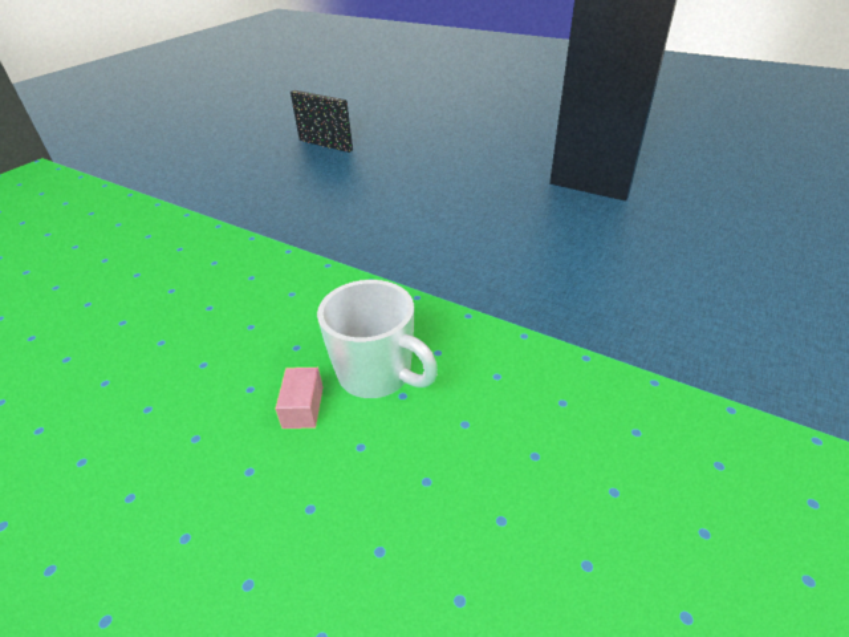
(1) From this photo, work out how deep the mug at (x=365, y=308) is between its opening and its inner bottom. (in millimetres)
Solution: 67
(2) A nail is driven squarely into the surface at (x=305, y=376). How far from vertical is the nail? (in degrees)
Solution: 0
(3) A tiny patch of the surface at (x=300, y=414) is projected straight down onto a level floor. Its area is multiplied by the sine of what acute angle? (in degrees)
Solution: 1
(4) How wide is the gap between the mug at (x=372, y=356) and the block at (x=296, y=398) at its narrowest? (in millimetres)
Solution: 11
